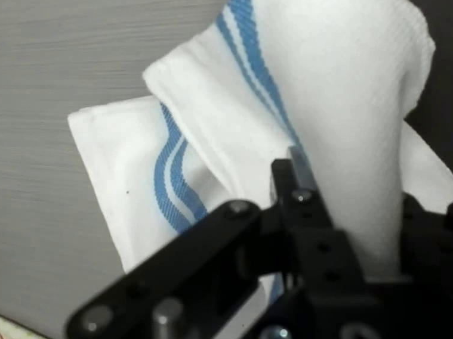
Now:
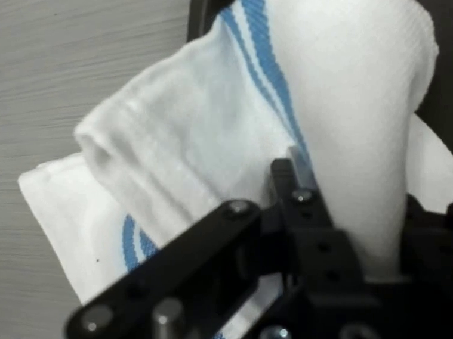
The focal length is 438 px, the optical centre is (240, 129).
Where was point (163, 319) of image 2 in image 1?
on the gripper
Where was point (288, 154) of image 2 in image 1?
moved
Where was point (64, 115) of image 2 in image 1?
[107, 69]
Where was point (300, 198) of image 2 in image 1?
on the gripper
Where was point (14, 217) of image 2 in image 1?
[48, 154]
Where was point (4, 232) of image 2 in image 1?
[38, 167]
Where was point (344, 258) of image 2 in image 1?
on the gripper
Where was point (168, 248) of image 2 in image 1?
on the gripper
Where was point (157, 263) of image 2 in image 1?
on the gripper
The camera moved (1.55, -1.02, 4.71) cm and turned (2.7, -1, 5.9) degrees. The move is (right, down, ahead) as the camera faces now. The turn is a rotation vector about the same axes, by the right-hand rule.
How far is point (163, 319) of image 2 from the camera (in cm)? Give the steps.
Same point in image 1: it moves with the camera, so can't triangulate
Depth ≈ 8.4 cm
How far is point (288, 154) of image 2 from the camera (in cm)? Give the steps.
Same point in image 1: it moved, so can't triangulate
Depth ≈ 15.8 cm
